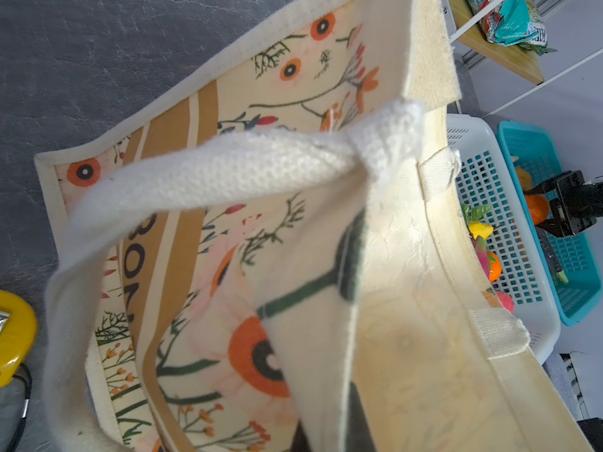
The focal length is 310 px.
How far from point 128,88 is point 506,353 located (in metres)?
0.421

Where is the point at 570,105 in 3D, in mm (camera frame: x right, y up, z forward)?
(599, 250, 642)

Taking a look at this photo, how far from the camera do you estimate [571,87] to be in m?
0.641

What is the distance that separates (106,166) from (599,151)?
0.867 m

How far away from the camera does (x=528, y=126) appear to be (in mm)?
597

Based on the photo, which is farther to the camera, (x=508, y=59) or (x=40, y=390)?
(x=508, y=59)

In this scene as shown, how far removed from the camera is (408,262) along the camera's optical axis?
29.0cm

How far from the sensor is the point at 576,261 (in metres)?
0.627

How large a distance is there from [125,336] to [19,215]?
12.3 cm

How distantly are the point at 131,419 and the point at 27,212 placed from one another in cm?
17.7

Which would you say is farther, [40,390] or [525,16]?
[525,16]

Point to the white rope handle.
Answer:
(213, 175)

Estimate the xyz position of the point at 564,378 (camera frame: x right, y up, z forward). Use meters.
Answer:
(0.577, -0.313, 0.634)

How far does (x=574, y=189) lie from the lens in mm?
526

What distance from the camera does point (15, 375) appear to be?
0.237 metres

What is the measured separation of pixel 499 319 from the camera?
252 mm

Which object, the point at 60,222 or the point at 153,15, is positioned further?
the point at 153,15

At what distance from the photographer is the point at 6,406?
0.236 meters
